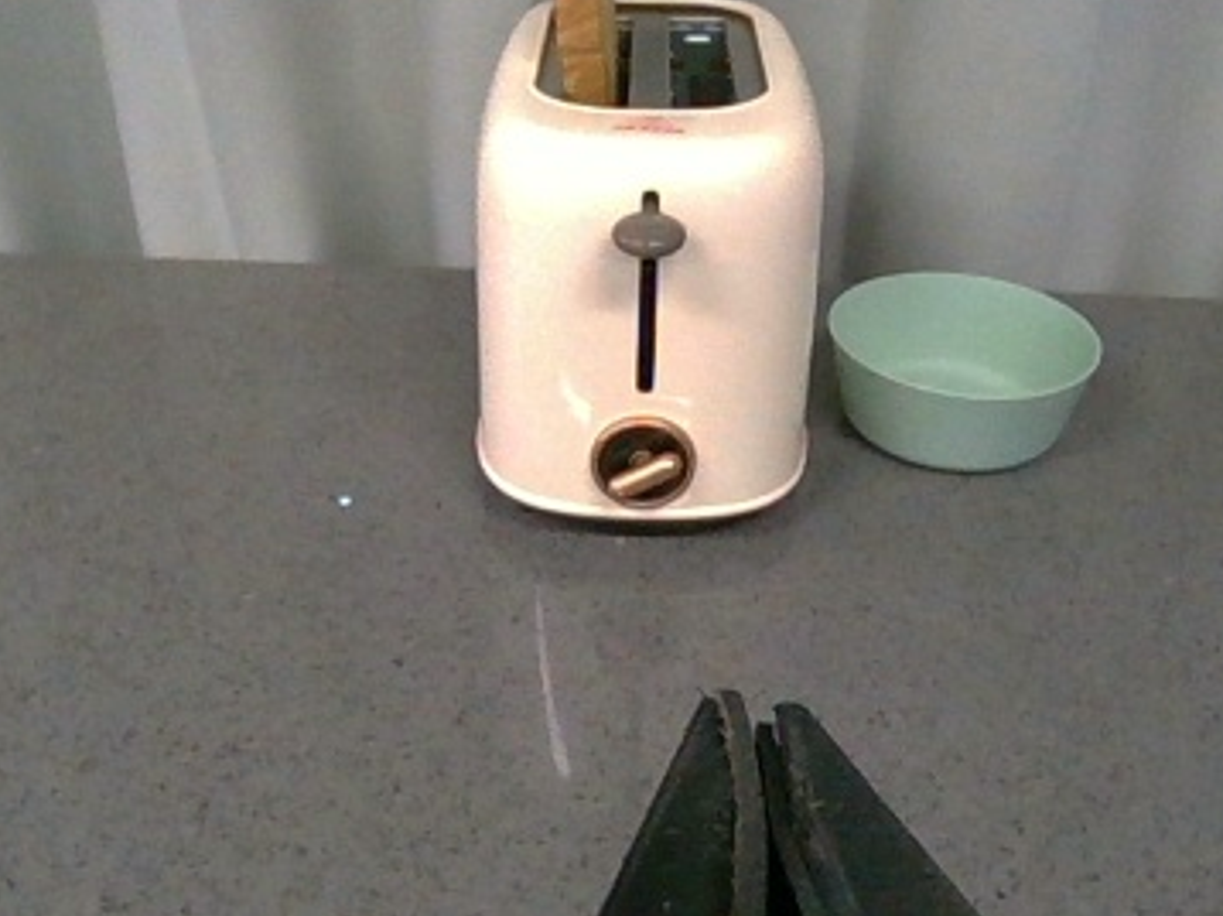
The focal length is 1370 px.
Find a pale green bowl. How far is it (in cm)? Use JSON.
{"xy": [968, 367], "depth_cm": 66.7}
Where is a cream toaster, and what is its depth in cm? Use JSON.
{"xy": [650, 254], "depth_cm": 44.2}
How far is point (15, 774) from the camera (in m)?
0.432
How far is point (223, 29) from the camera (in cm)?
68.9
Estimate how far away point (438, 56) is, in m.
0.704
